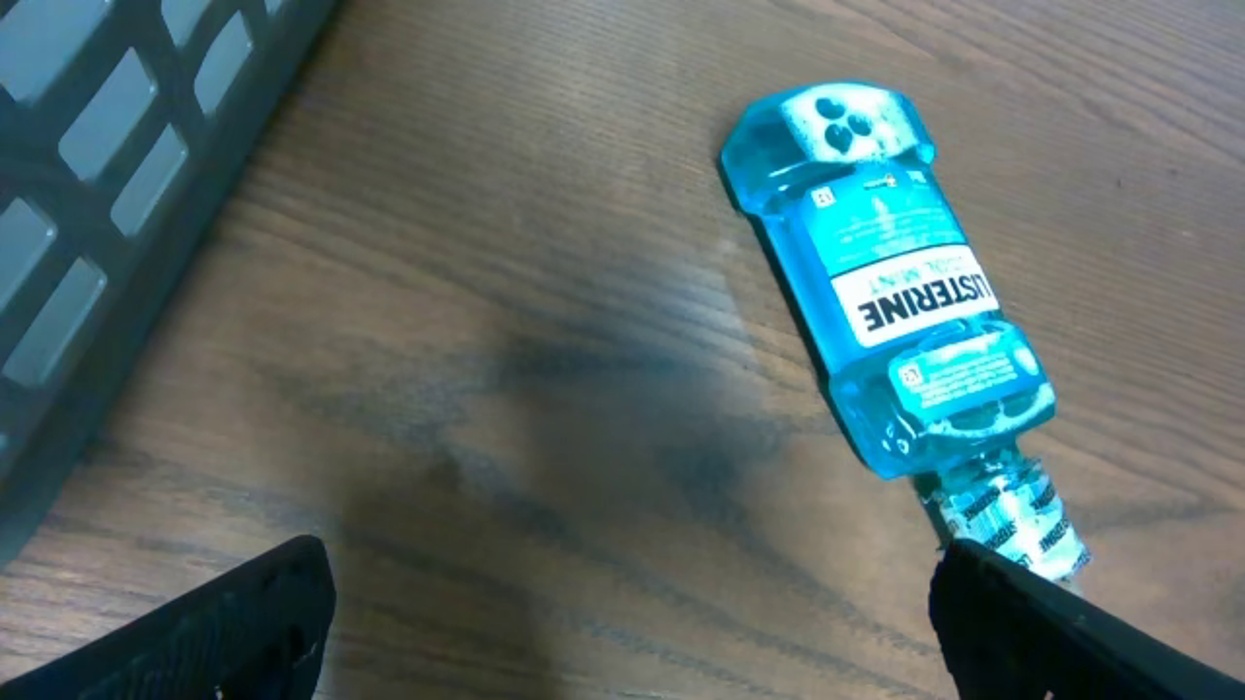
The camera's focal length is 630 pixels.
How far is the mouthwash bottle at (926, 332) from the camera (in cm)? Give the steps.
True size ~ 6.1 cm
Edges: (827, 381), (996, 298)
Size in pixels = sqrt((996 - 827)**2 + (381 - 298)**2) = 188 px
Distance = focal length * true size / size in pixels = 630 * 6.1 / 188 = 20.4 cm
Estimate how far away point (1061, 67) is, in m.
0.310
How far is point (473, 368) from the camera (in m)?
0.194
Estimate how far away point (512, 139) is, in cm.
22.5
